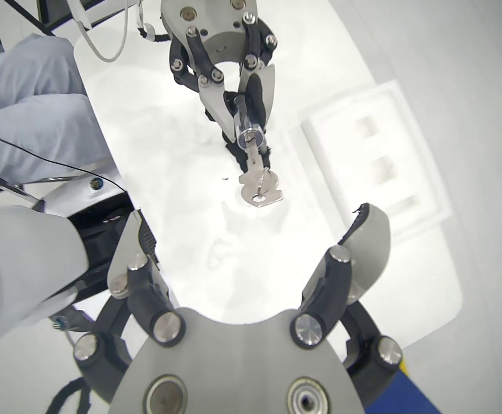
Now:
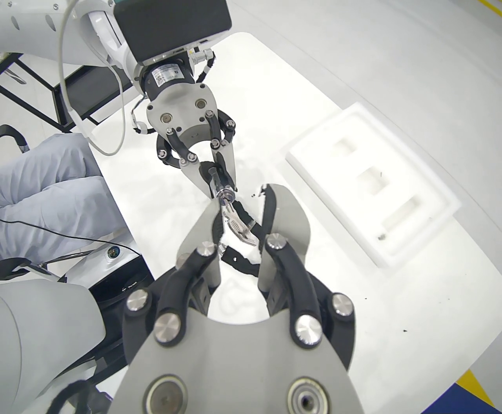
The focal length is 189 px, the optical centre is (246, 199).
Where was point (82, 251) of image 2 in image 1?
[62, 176]
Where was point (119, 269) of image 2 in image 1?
[101, 202]
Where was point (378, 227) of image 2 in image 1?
hidden
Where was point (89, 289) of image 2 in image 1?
[69, 218]
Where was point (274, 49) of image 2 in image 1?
out of view
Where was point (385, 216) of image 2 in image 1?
[381, 208]
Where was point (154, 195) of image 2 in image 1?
[148, 133]
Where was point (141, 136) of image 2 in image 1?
[138, 57]
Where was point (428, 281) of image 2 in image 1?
[396, 271]
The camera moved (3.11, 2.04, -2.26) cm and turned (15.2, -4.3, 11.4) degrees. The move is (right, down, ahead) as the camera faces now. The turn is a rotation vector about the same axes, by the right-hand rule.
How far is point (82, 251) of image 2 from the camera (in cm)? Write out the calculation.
Match in image 1: (62, 176)
Lens distortion: too large to triangulate
Depth ≈ 70.8 cm
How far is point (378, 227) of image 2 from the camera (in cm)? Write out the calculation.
Match in image 1: hidden, so can't triangulate
Depth ≈ 35.9 cm
